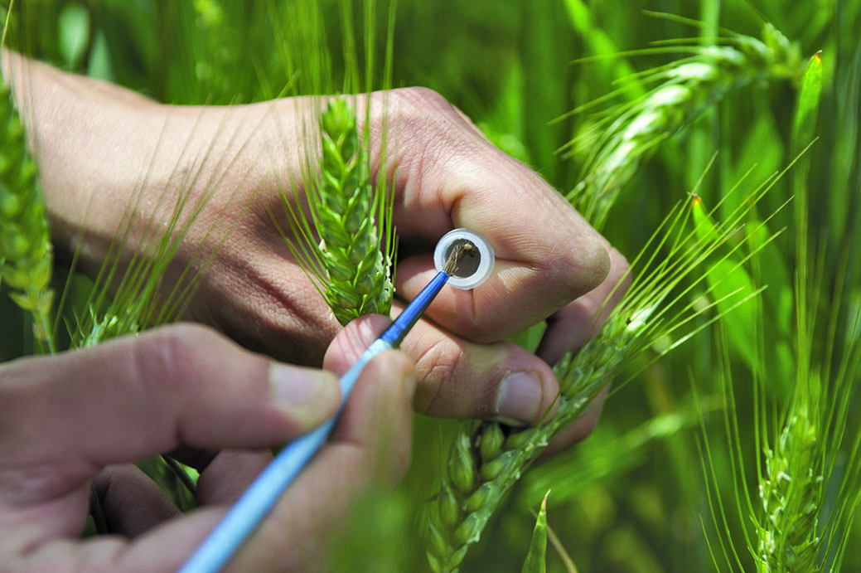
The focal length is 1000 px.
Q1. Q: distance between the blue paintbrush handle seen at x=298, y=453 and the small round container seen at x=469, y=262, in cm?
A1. 6.9

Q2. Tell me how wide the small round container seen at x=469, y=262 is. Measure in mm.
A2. 13

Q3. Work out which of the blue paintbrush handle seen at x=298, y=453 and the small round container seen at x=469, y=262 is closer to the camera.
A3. blue paintbrush handle

